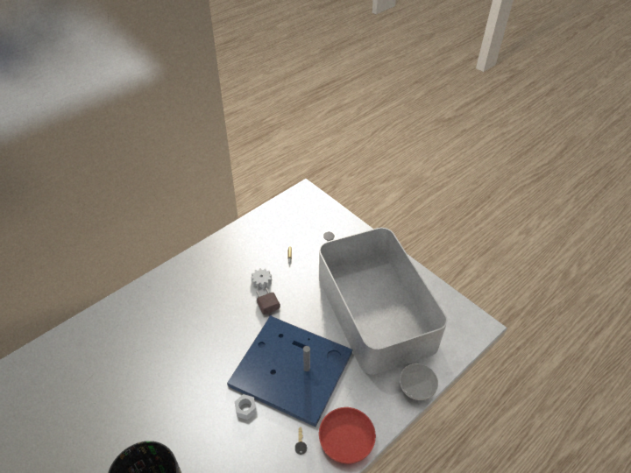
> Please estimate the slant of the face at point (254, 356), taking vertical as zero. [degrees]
90
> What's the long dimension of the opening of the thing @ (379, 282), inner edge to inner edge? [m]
0.24
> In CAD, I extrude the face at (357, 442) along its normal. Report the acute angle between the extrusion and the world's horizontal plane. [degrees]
90
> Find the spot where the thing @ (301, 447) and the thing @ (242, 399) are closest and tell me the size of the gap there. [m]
0.07
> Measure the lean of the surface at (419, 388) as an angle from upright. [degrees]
90
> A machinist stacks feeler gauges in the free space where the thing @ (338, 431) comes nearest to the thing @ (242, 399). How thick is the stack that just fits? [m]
0.11
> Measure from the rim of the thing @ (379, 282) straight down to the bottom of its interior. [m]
0.08
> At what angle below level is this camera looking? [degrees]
47
